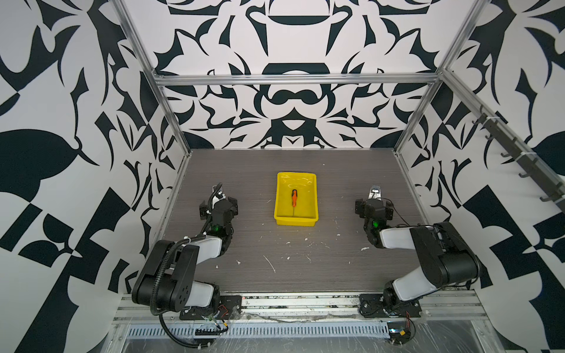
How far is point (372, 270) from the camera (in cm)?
83.5
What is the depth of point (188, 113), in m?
1.099
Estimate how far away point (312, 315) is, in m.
0.739
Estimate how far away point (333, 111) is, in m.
1.108
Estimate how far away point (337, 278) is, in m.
0.819
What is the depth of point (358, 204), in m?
0.900
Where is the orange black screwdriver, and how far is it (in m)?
(294, 193), 1.027 m
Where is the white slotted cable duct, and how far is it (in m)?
(149, 333), 0.710 m
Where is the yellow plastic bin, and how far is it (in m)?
(305, 213), 0.990 m
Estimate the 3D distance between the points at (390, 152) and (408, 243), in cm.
78.8
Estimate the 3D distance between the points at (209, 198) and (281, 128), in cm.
63.8
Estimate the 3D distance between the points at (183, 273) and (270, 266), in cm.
45.5
